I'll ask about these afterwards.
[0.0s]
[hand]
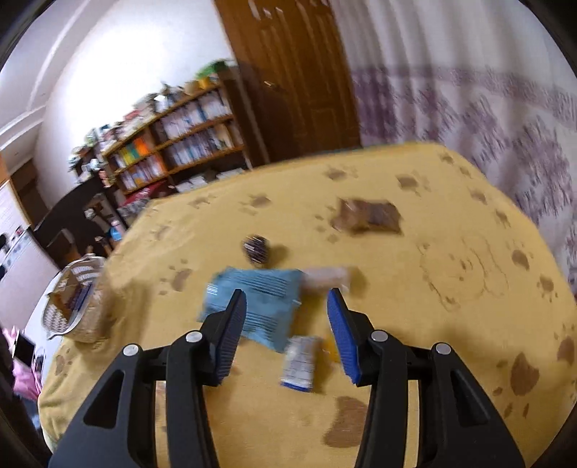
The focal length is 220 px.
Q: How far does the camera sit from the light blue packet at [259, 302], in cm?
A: 18.6
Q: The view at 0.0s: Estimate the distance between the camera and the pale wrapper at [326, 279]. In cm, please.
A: 20.9
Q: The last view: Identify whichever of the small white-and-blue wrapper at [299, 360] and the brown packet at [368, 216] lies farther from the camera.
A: brown packet
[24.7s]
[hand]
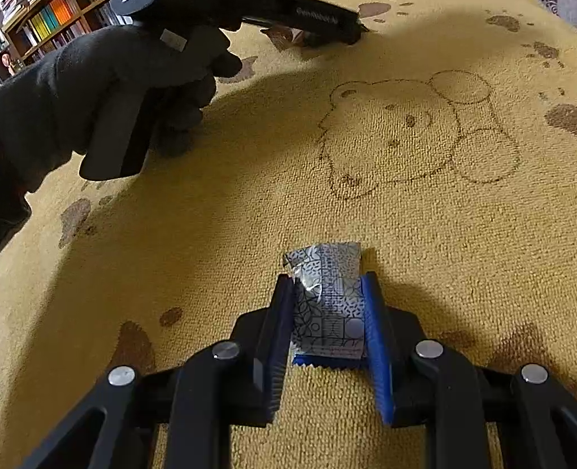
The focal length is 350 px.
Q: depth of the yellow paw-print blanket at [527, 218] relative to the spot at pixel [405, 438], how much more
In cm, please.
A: 2.3
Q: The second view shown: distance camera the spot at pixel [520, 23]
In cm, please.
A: 19.4
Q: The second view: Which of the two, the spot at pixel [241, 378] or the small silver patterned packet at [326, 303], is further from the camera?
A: small silver patterned packet at [326, 303]
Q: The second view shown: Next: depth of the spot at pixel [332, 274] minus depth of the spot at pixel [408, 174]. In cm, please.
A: -3.4
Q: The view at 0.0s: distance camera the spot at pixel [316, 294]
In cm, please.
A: 21.9
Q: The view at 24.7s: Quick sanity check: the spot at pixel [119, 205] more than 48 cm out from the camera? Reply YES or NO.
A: NO
